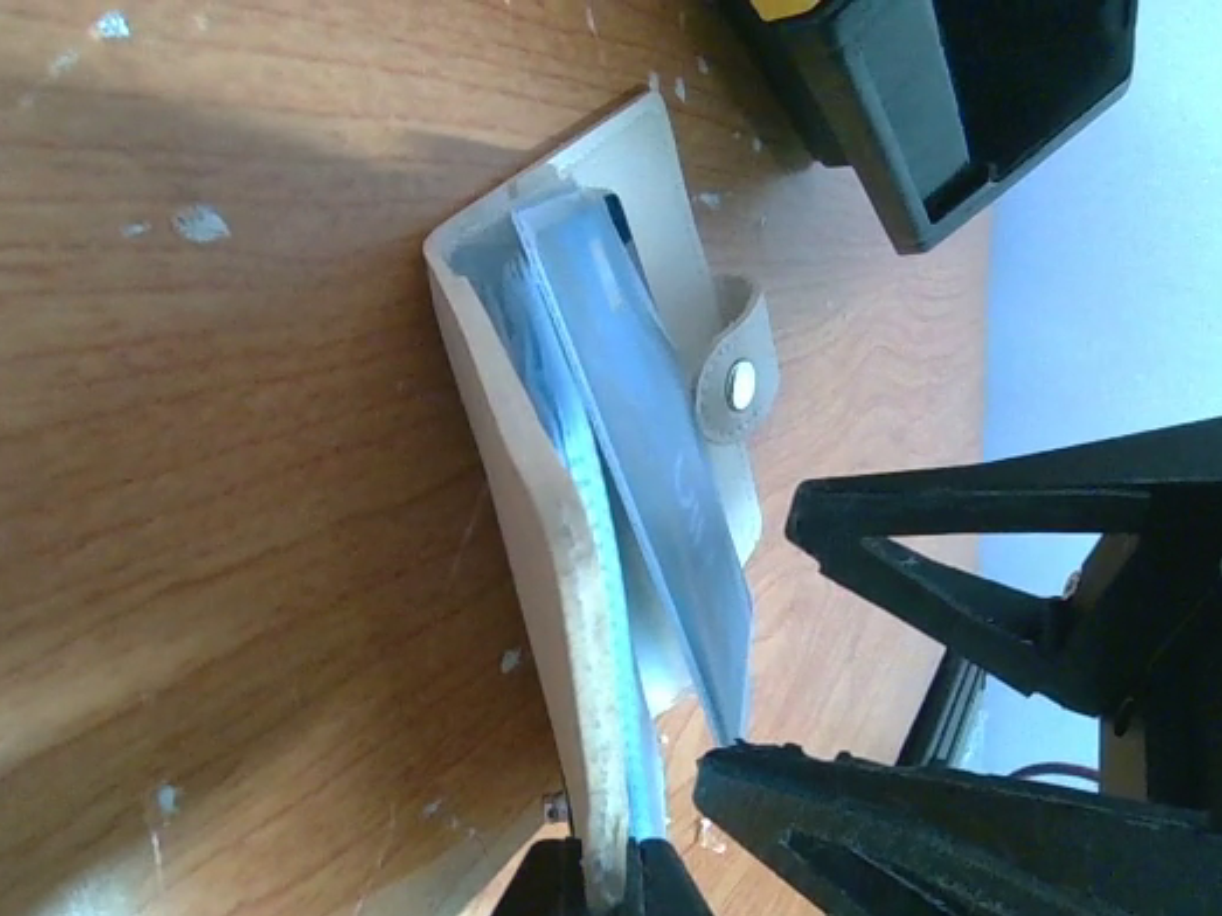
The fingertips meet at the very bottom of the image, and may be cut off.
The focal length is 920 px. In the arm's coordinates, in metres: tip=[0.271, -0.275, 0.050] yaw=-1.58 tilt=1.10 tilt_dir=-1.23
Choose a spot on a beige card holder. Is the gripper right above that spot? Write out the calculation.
Beige card holder: pixel (625, 157)
Going straight down, the gripper lands at: (318, 823)
Offset right in the picture ~ 0.073 m
Offset up in the picture ~ 0.098 m
Picture right, in the arm's axes = (cos(yaw), sin(yaw)) = (cos(-1.58), sin(-1.58)) = (-0.009, -1.000)
Picture up, in the arm's axes = (-sin(yaw), cos(yaw)) = (1.000, -0.009)
Move = offset right * picture right + offset up * picture up = 0.073 * (-0.009, -1.000) + 0.098 * (1.000, -0.009) = (0.097, -0.074) m
New position = tip + move = (0.271, -0.275) + (0.097, -0.074) = (0.368, -0.349) m
Distance to move = sqrt(0.097**2 + (-0.074)**2) = 0.122 m
Lined up (within 0.02 m)? 0.122 >= 0.02, so no
